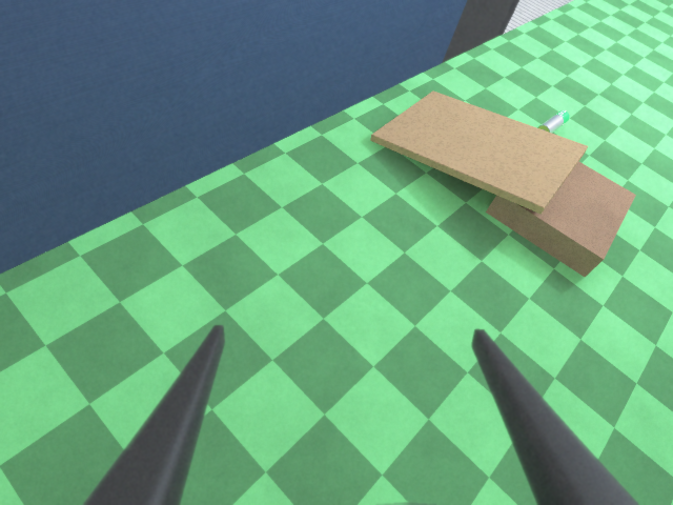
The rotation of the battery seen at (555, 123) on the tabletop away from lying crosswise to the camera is 45°.
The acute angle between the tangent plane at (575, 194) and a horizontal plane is 0°.
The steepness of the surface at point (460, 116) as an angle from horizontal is 11°.
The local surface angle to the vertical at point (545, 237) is 0°.
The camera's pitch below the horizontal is 50°.
